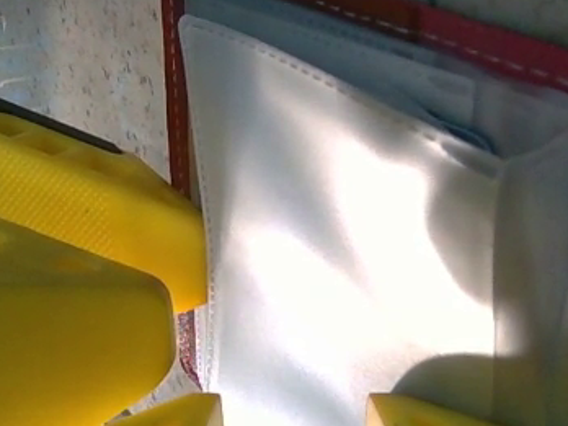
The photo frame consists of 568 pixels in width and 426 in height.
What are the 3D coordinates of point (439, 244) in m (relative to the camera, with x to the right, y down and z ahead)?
(0.019, 0.004, 0.078)

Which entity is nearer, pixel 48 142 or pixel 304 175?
pixel 304 175

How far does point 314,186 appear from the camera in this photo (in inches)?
3.67

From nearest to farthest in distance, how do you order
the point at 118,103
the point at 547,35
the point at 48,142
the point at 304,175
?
the point at 547,35, the point at 304,175, the point at 48,142, the point at 118,103

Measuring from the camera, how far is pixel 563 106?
0.062 meters

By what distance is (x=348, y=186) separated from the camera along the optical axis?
87mm

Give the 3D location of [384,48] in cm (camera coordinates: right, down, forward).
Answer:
(1.2, -2.0, 7.7)

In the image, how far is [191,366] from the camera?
0.166 metres

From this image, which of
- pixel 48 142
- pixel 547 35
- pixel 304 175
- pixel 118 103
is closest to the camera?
pixel 547 35

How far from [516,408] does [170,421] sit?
43 mm

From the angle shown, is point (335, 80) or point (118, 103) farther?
point (118, 103)

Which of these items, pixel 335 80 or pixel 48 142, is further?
pixel 48 142

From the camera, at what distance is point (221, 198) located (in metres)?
0.117

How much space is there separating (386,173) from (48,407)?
0.051 metres

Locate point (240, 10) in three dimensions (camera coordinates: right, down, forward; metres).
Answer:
(-0.007, -0.032, 0.099)

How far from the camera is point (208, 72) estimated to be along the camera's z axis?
10.7cm

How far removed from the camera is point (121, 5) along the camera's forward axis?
149 millimetres

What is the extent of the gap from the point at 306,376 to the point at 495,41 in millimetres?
71

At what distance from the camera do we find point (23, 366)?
7.8cm

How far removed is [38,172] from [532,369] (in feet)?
0.293

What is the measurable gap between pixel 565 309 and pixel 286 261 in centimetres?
4.9

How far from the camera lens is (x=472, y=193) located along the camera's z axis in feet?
0.231

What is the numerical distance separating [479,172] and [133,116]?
113mm
